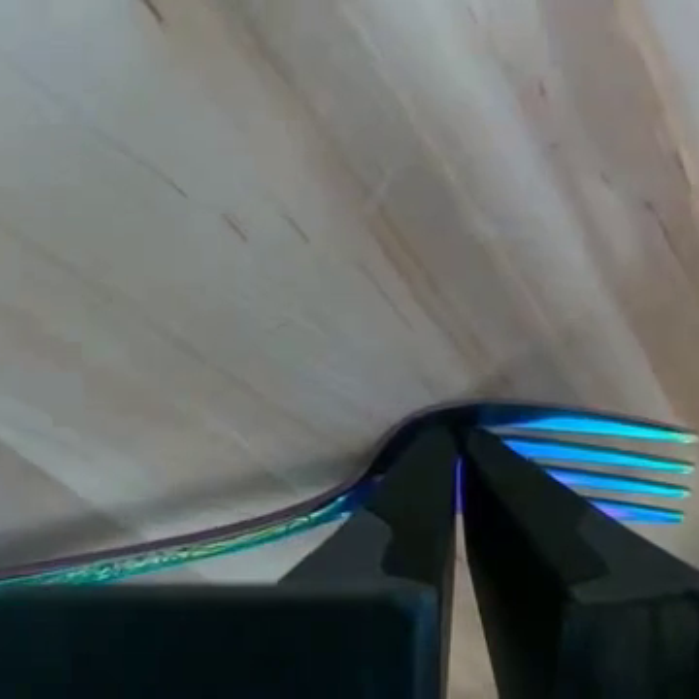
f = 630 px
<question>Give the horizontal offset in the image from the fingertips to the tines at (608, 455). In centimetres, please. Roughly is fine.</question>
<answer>3 cm to the right</answer>
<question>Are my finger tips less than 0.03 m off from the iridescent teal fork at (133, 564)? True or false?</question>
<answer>False</answer>
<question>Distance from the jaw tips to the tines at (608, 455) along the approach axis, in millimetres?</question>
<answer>17 mm</answer>
